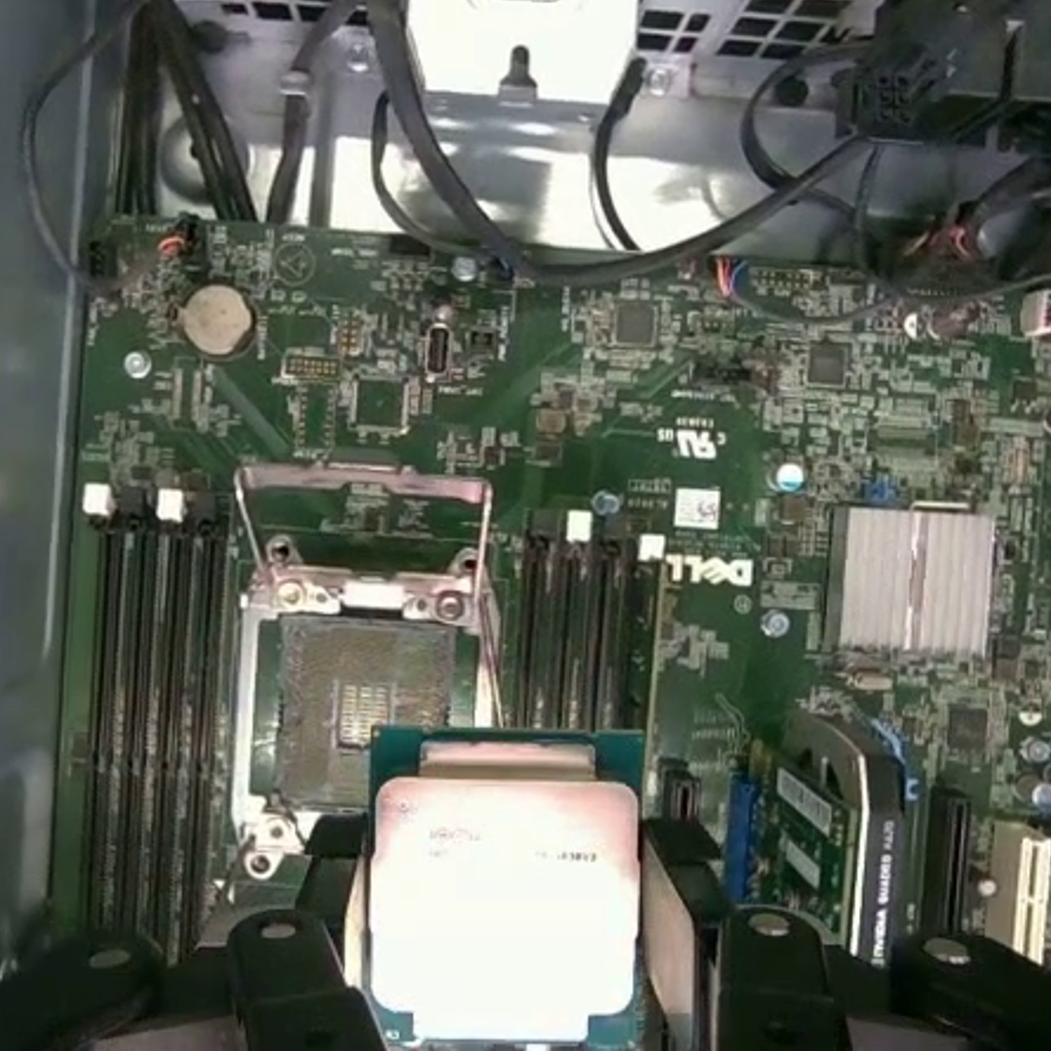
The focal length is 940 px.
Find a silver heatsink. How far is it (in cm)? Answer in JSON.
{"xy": [910, 577], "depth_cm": 27.1}
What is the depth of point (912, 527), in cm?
27.2
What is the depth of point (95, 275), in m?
0.27
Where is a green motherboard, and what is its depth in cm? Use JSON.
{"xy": [674, 447], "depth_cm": 28.0}
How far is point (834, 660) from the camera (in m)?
0.28
